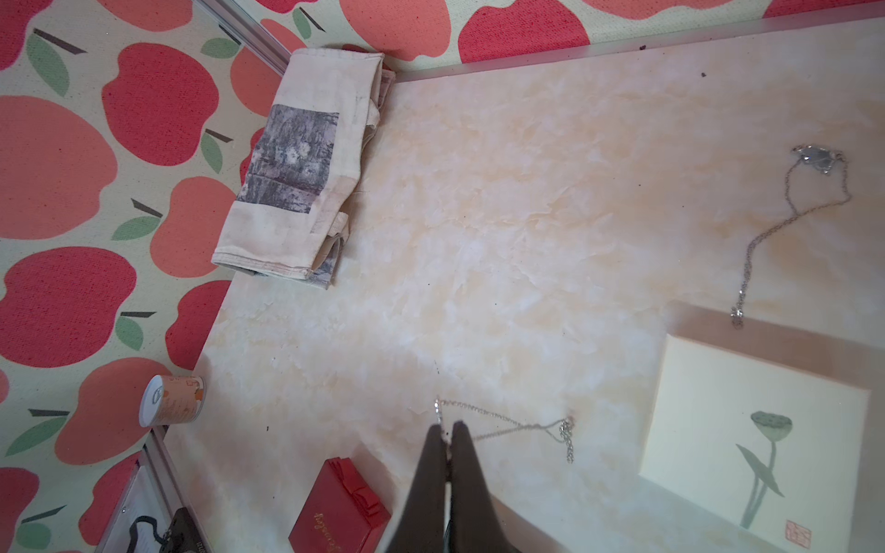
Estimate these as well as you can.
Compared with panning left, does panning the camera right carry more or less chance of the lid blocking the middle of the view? less
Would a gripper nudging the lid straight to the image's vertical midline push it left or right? right
